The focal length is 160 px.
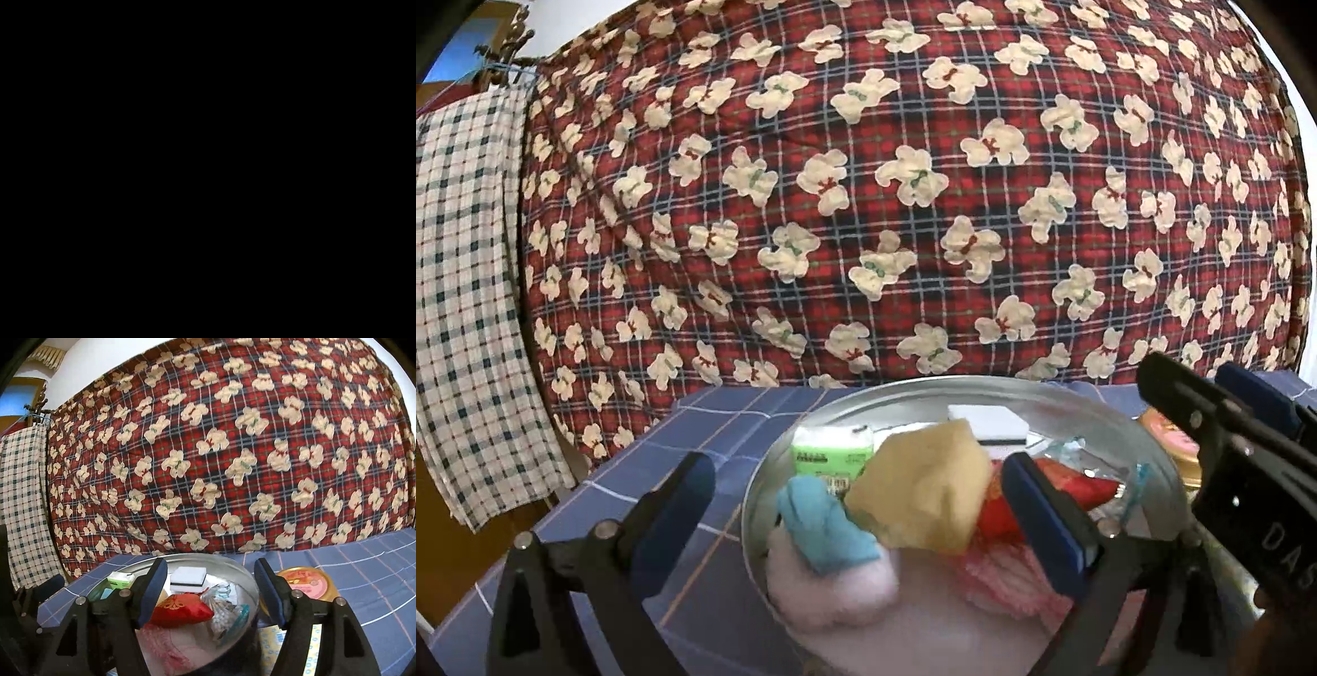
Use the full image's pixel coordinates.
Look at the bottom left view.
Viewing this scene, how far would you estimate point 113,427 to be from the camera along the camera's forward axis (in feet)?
1.381

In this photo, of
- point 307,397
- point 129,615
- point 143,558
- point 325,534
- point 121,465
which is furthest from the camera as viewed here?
point 143,558

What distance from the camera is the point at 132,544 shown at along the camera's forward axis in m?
0.516

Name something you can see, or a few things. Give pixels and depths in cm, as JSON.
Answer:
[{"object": "patterned pale pack", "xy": [272, 638], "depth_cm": 10.8}, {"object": "red pouch", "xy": [182, 609], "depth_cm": 15.1}, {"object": "pink lid", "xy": [304, 583], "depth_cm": 18.0}, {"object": "round metal basin", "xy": [245, 579], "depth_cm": 22.8}, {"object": "white-and-black sponge", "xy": [188, 578], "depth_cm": 24.7}]

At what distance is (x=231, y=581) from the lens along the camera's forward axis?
0.278 metres

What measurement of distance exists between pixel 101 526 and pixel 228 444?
21.41 inches

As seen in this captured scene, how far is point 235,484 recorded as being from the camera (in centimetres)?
37.4

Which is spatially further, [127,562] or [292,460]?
[127,562]

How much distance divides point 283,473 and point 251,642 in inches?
13.55

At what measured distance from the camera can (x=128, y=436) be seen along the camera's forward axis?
405mm

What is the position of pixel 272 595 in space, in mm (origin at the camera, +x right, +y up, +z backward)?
(36, -49, -77)

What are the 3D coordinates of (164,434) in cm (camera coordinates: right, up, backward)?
(-11.0, 18.7, -38.0)

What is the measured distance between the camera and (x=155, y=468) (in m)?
0.403

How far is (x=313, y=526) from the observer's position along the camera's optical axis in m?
0.368

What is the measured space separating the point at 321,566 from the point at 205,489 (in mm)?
327

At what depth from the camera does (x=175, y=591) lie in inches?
9.35

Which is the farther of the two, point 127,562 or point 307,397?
point 127,562

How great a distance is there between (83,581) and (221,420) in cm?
56.7
